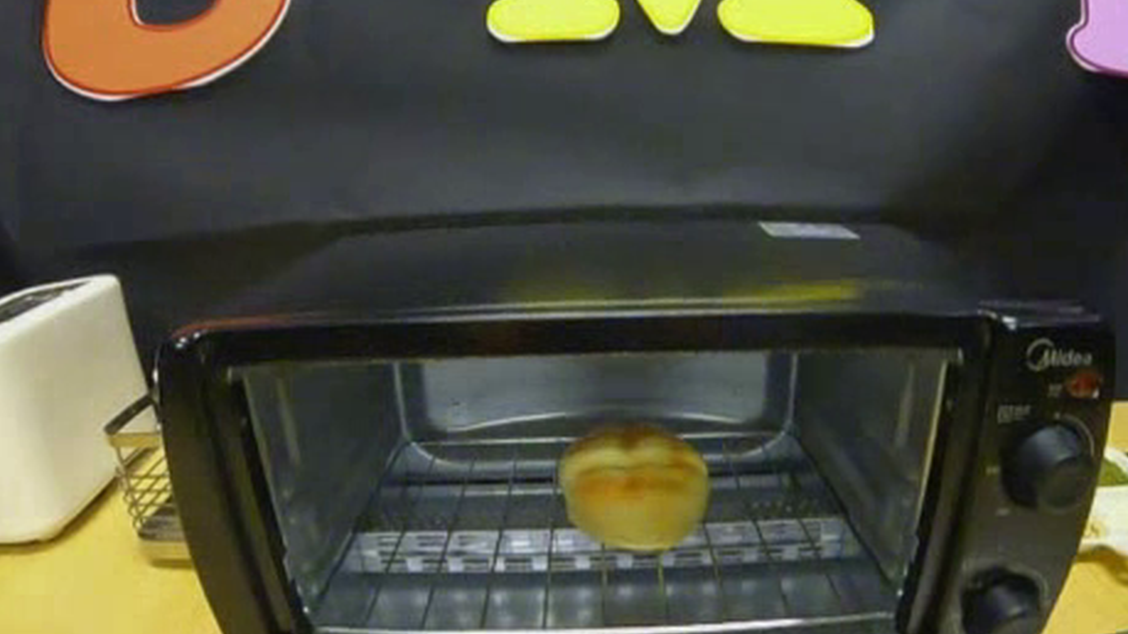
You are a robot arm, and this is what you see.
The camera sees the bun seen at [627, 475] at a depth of 0.322m.
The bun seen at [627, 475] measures 0.060m across.
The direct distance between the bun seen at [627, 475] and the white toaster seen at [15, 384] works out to 0.377m.
